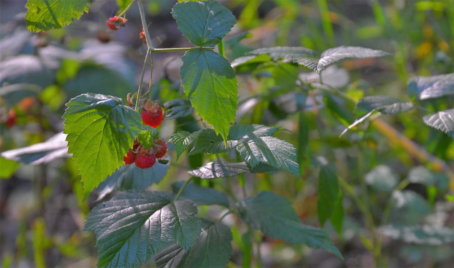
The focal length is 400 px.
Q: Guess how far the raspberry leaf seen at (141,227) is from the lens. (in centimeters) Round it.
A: 24
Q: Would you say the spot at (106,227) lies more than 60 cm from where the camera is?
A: Nope
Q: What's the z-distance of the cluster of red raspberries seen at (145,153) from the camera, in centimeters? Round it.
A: 24
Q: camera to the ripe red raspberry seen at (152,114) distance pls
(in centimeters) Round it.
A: 25
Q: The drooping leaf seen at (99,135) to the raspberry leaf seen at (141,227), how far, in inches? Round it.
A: 2
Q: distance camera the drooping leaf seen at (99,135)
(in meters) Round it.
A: 0.23
